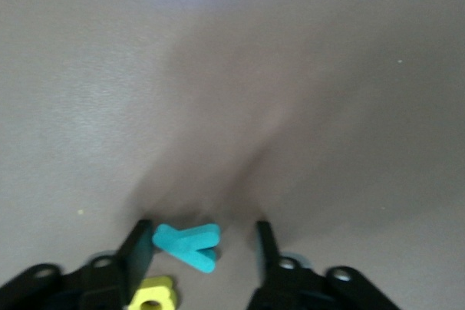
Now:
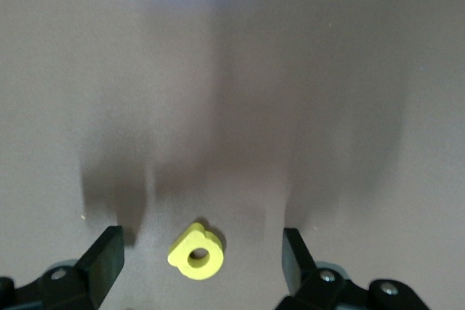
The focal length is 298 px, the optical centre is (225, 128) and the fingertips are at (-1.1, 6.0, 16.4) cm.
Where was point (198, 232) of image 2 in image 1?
[163, 288]
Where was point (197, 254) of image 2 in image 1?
[152, 303]
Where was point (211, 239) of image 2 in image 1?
[170, 297]
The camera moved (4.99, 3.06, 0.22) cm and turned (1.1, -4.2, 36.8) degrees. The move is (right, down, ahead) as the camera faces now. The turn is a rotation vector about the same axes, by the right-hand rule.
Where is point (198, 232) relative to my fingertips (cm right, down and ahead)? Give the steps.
Match in image 1: (163, 288)
Lens distortion: small
With the camera's turn undone = (163, 288) rotated by (-1.1, 4.2, -36.8) degrees = (294, 294)
Shift in x = 294 - 198 = 96 px
Pixels from centre = 294 - 225 = 69 px
Depth = (focal length × move right - pixels from centre × move ahead) / shift = (298 × 4.99 - 69 × 0.22) / 96 = (1487.02 - 15.18) / 96 = 1471.84 / 96 = 15.3 cm
Right of the camera = (x - centre x) × depth / focal length = (198 - 225) × 15.3 / 298 = -1.4 cm
Down from the camera = (y - centre y) × depth / focal length = (232 - 128) × 15.3 / 298 = 5.3 cm
From the fingertips = (right, down, depth) - fingertips = (-1.4, 5.3, 15.3) - (-1.1, 6.0, 16.4) = (-0.3, -0.7, -1.1) cm
If I closed now, would that point be between the fingertips? yes
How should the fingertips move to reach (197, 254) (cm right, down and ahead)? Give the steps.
Match in image 1: (152, 303)
Lens distortion: small
With the camera's turn undone = (152, 303) rotated by (-1.1, 4.2, -36.8) degrees = (294, 313)
Shift in x = 294 - 197 = 97 px
Pixels from centre = 294 - 225 = 69 px
Depth = (focal length × move right - pixels from centre × move ahead) / shift = (298 × 4.99 - 69 × 0.22) / 97 = (1487.02 - 15.18) / 97 = 1471.84 / 97 = 15.2 cm
Right of the camera = (x - centre x) × depth / focal length = (197 - 225) × 15.2 / 298 = -1.4 cm
Down from the camera = (y - centre y) × depth / focal length = (254 - 128) × 15.2 / 298 = 6.4 cm
From the fingertips = (right, down, depth) - fingertips = (-1.4, 6.4, 15.2) - (-1.1, 6.0, 16.4) = (-0.3, 0.4, -1.2) cm
If I closed now, would that point be between the fingertips? yes
